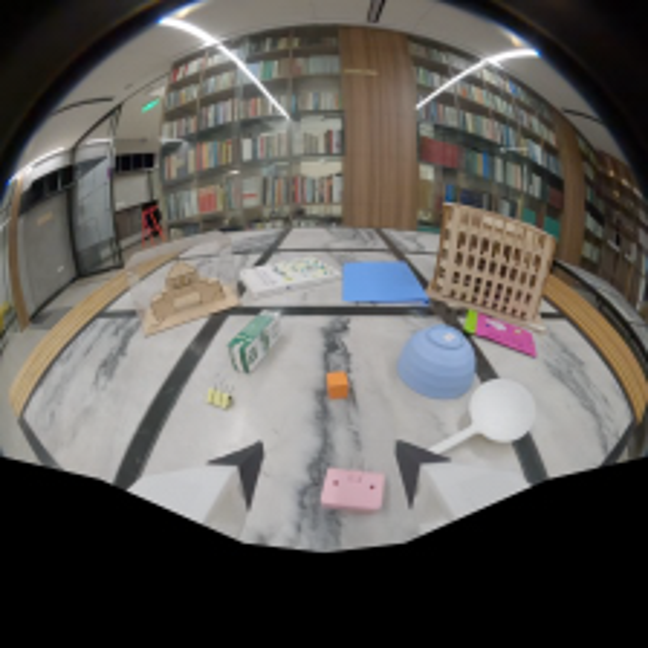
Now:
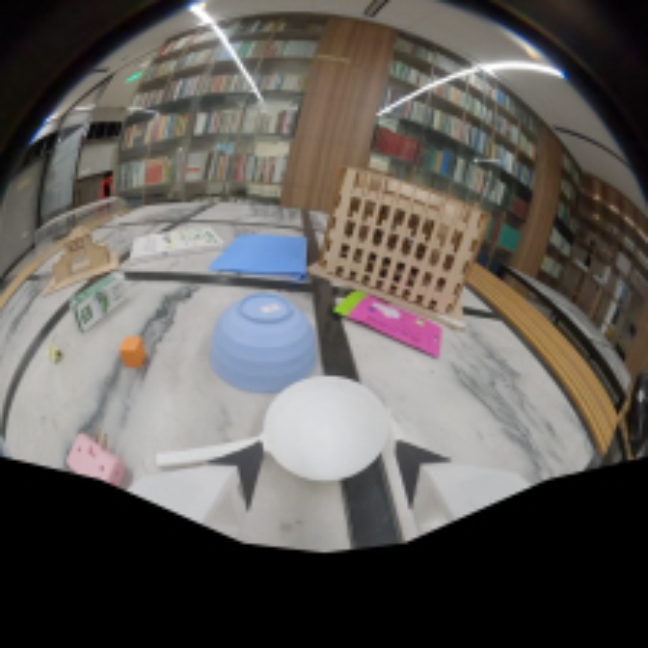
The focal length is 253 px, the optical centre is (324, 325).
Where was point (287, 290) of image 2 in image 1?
[422, 315]
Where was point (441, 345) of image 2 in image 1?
[535, 347]
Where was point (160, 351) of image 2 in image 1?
[356, 380]
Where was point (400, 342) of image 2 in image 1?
[510, 348]
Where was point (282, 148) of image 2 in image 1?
[332, 168]
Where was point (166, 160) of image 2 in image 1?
[218, 188]
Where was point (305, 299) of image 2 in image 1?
[438, 322]
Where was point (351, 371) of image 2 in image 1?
[494, 375]
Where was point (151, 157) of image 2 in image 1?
[201, 186]
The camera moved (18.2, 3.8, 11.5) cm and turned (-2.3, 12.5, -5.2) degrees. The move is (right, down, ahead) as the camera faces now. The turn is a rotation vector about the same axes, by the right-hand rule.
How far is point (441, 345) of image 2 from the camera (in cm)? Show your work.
Match in image 1: (535, 347)
Lens distortion: too large to triangulate
Depth by eye ≈ 44.2 cm
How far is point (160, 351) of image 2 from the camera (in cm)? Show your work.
Match in image 1: (356, 380)
Lens distortion: too large to triangulate
Depth by eye ≈ 29.5 cm
